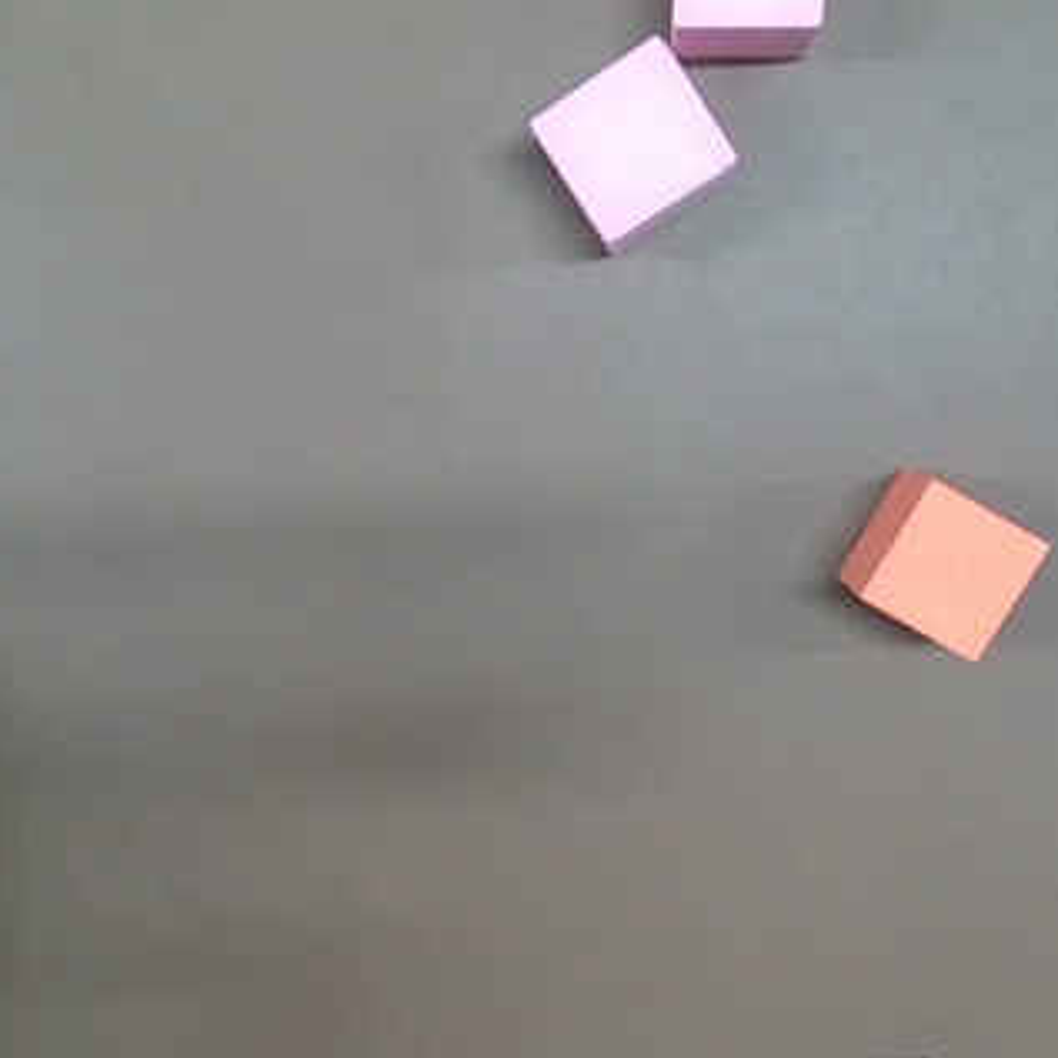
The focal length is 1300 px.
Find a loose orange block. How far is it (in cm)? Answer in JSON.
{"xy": [942, 565], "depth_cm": 54.4}
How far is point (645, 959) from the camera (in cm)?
65.3
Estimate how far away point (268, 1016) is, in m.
0.670
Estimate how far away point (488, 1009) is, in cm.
66.3
